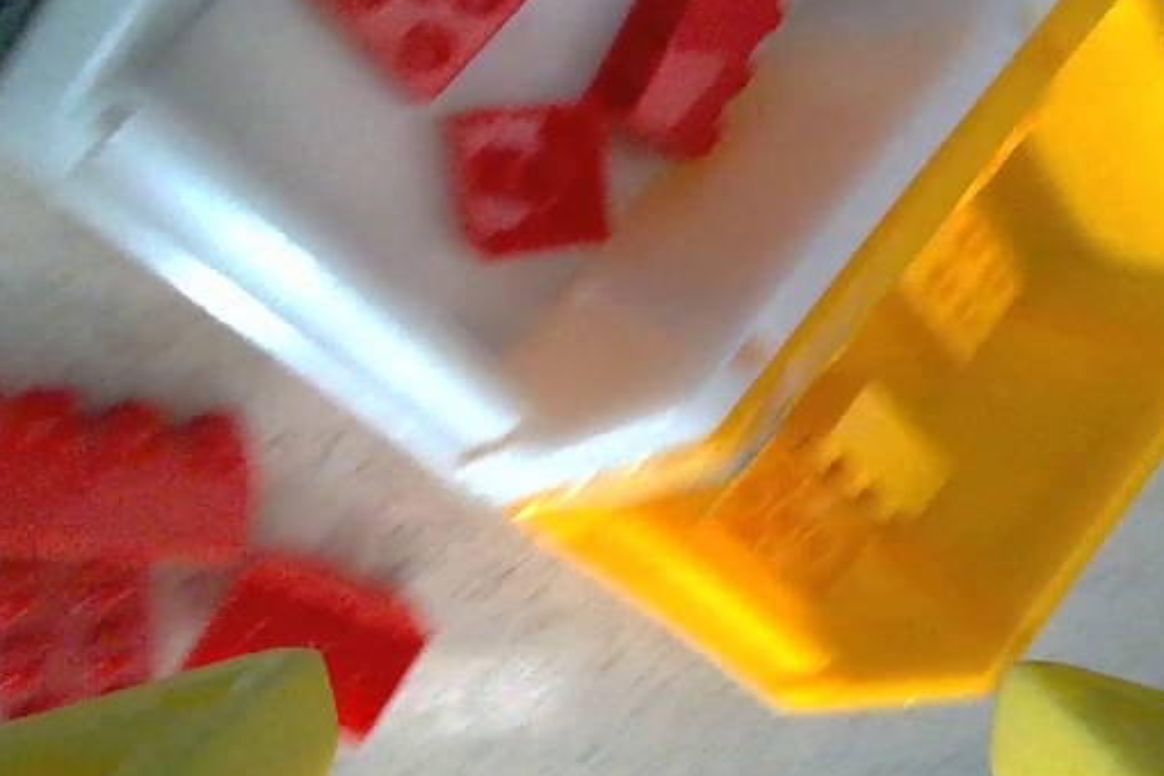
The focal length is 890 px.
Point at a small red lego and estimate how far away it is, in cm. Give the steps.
Pixel: (528, 167)
Endpoints: (452, 188), (606, 170)
Span in the image = √((606 − 452)² + (188 − 170)²) = 155 px
Physical span ≈ 3.4 cm
Depth = focal length × physical span ÷ span in the image = 890 × 3.4 ÷ 155 = 19.5 cm
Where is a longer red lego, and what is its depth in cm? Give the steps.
Pixel: (26, 475)
Endpoints: (68, 560), (90, 418)
Span in the image = √((90 − 68)² + (560 − 418)²) = 144 px
Physical span ≈ 2.8 cm
Depth = focal length × physical span ÷ span in the image = 890 × 2.8 ÷ 144 = 17.3 cm
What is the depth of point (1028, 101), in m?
0.178
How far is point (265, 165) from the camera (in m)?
0.189
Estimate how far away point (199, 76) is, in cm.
17.8
